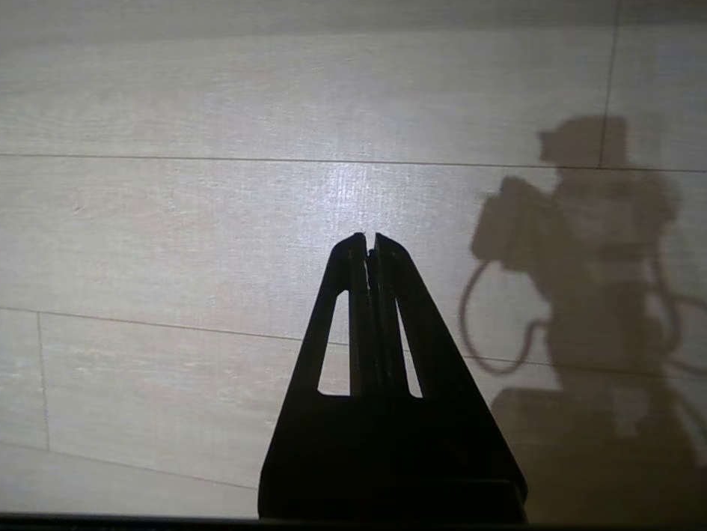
What's the straight distance from the spot at column 488, row 55 over to the spot at column 15, row 463? Answer in metres. Leave out the unit. 0.806
What's the distance to the spot at column 15, row 463 from the camera position? Answer in metres. Leave out the unit. 0.662
Roughly how far is the spot at column 478, row 336 from the spot at column 566, row 368 in the actual scene? Answer in metres. Leave out the unit. 0.094
distance from camera to the spot at column 692, row 453? Answer in metres. Leave out the unit. 0.504
